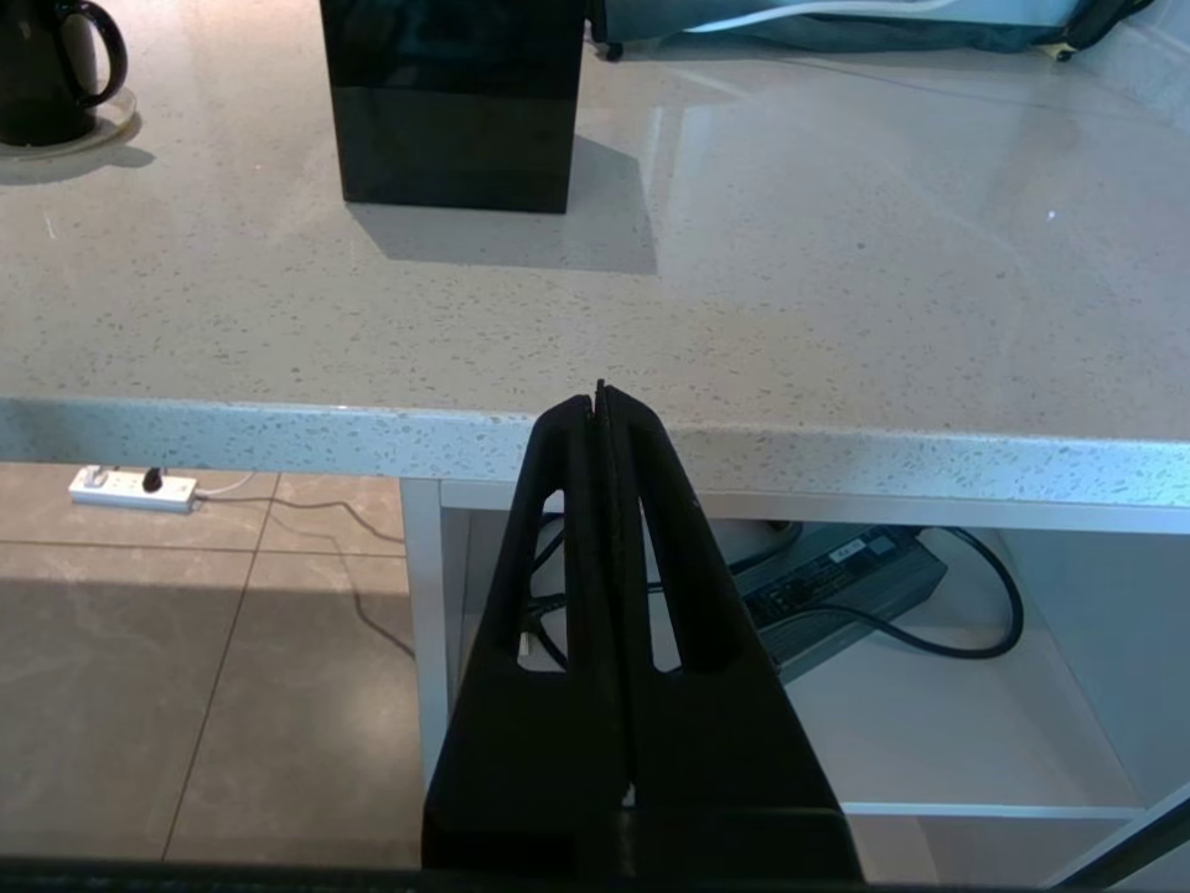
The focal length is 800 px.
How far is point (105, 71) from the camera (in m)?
0.51
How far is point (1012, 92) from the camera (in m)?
0.65
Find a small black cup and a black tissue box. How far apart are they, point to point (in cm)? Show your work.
Small black cup: at (11, 63), depth: about 45.4 cm
Black tissue box: at (456, 98), depth: about 41.5 cm
Difference in the image plane: about 26.3 cm
Depth difference = 45.4 - 41.5 = 3.9 cm
Total distance = sqrt(difference in the image plane^2 + depth difference^2) = sqrt(26.3^2 + 3.9^2) = 26.6 cm
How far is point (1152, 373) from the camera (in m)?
0.39
